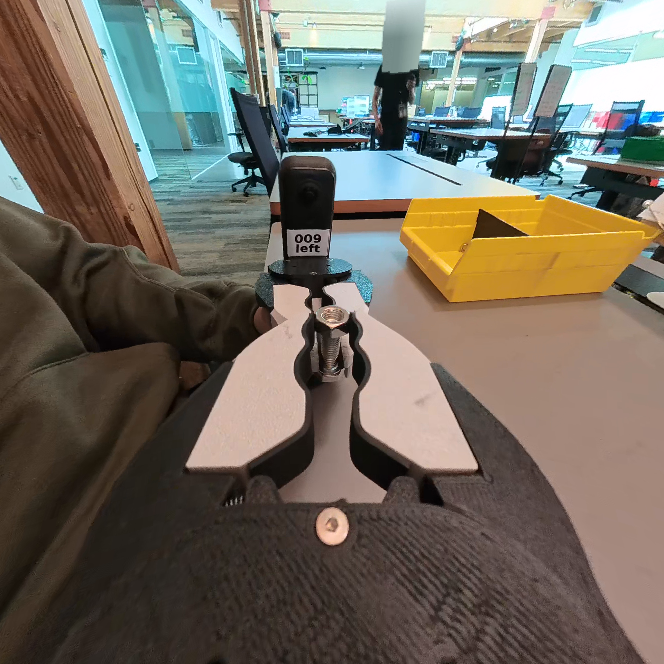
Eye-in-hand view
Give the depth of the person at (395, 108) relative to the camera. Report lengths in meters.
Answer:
2.478
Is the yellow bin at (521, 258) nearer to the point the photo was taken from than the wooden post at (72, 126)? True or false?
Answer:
True
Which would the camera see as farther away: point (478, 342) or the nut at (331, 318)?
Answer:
point (478, 342)
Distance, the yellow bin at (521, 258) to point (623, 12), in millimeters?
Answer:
7906
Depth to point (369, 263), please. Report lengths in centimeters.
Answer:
53.4
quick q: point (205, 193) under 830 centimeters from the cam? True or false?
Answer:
True
